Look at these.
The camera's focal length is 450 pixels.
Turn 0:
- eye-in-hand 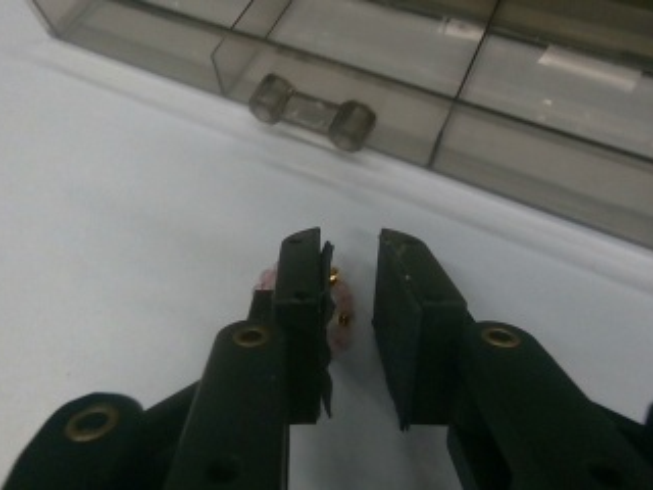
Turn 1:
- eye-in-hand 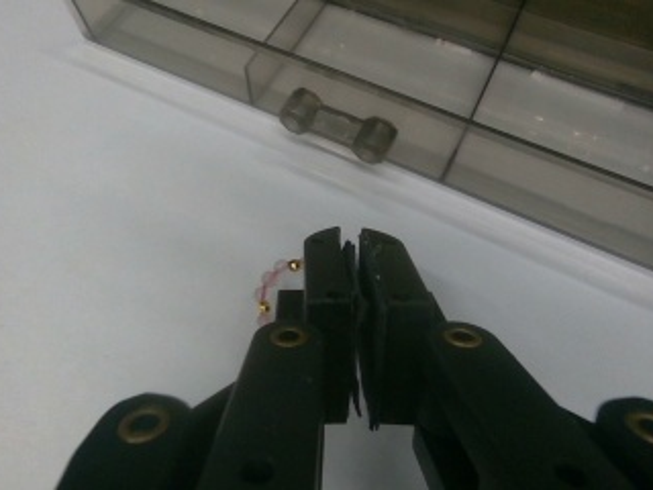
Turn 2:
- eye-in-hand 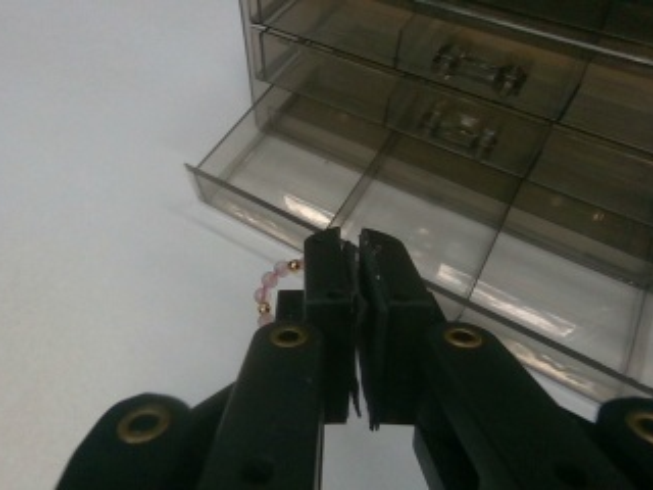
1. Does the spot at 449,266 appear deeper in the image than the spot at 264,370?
Yes.
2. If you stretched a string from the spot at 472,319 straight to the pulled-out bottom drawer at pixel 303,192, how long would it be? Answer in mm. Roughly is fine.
About 114 millimeters apart.
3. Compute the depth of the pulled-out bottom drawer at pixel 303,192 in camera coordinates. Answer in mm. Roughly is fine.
The pulled-out bottom drawer at pixel 303,192 sits about 251 millimeters away.
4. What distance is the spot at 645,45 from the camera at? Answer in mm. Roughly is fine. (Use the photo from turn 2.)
Depth: 156 millimeters.
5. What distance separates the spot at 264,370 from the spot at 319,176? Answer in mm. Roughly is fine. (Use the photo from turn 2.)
Just about 202 millimeters.
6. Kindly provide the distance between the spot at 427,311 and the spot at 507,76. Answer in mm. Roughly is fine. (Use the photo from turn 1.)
Roughly 131 millimeters in a straight line.
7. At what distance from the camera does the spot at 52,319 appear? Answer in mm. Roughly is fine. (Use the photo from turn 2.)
Maybe 206 millimeters.
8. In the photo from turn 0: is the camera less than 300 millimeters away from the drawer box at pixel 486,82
Yes.
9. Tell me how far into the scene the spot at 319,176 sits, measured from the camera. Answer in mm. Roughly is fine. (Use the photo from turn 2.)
It's roughly 257 millimeters from the lens.
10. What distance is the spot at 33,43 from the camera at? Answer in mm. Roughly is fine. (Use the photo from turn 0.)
161 millimeters from the camera.
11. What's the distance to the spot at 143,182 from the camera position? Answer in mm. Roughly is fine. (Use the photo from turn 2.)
It's about 253 millimeters away.
